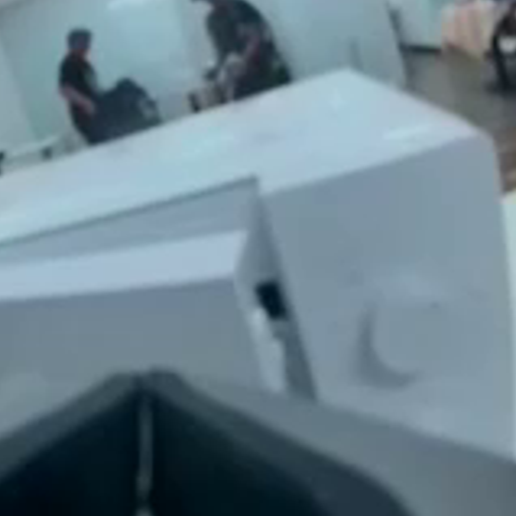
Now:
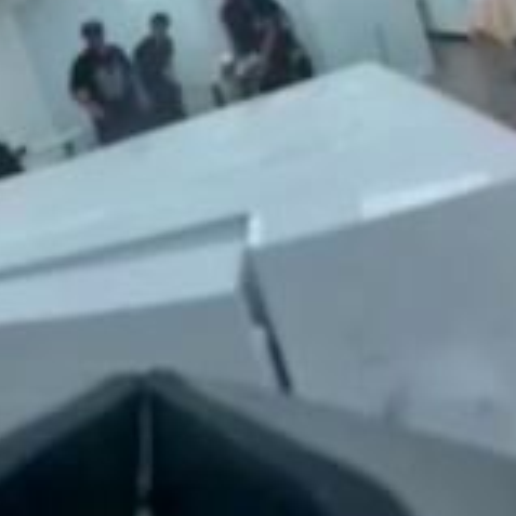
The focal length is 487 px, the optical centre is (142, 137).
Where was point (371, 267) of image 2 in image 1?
[346, 207]
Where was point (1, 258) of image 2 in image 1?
[46, 221]
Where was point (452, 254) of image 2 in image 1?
[403, 197]
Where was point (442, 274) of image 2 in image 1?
[397, 212]
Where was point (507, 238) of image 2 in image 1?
[442, 186]
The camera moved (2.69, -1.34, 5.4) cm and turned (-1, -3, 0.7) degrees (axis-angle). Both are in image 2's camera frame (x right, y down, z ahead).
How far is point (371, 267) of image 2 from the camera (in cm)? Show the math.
Same point in image 1: (346, 207)
Lens distortion: too large to triangulate
Estimated depth ≈ 13.1 cm
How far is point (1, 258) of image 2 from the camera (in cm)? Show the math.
Same point in image 1: (46, 221)
Lens distortion: too large to triangulate
Estimated depth ≈ 22.5 cm
